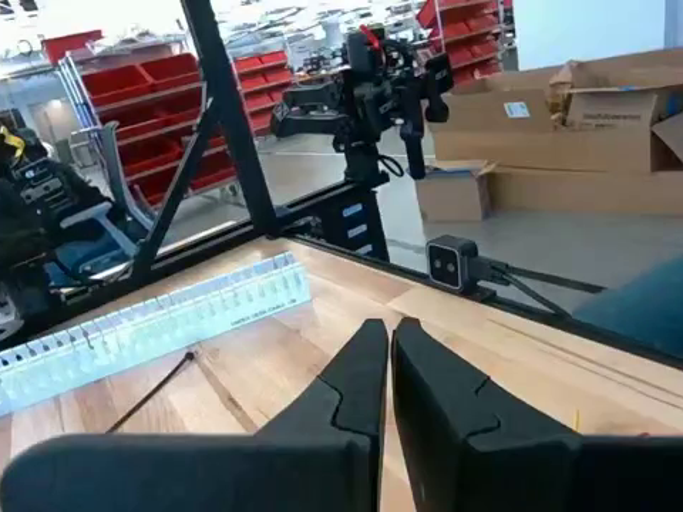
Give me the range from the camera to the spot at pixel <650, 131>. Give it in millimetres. Around 2097 mm.
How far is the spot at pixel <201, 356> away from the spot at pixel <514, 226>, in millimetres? Roughly 2325 mm.
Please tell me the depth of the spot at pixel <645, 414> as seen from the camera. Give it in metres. Close to 0.277 m.
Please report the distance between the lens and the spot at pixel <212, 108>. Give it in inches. Somewhere near 28.2 in.
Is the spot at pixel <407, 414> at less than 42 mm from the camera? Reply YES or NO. NO.
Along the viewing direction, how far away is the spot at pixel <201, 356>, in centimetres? About 47.5 cm.
